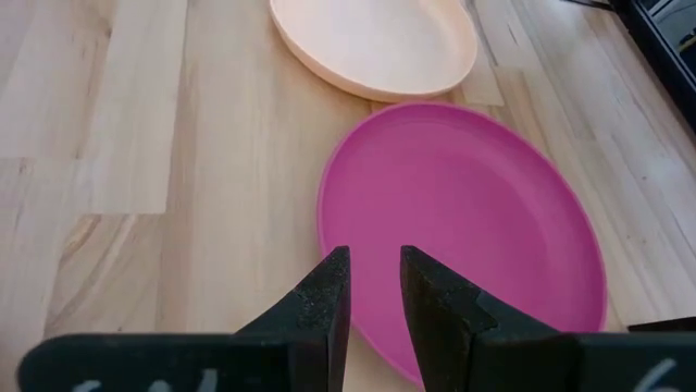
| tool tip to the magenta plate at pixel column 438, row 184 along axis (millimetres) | 146 |
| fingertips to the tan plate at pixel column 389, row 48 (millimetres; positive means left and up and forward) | -27, 71, 245 |
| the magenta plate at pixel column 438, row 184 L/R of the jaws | right |
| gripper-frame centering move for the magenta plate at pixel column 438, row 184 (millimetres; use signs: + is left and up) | -55, -24 |
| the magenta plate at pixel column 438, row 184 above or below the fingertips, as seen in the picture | above |
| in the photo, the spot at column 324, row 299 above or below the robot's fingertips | below |
